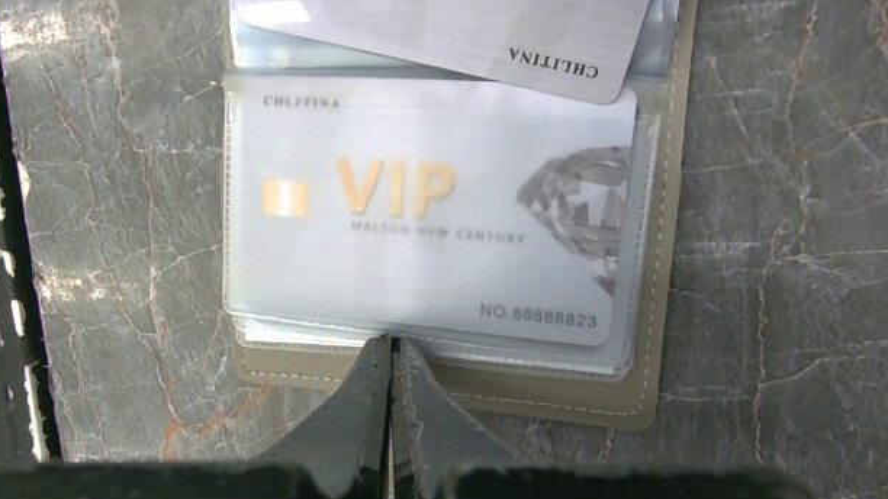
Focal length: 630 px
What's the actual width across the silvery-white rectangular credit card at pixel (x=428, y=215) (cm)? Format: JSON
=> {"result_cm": 5.5}
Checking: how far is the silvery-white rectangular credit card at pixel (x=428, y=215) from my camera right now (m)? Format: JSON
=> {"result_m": 0.138}
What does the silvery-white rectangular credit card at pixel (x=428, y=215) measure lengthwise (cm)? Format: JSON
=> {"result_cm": 9.2}
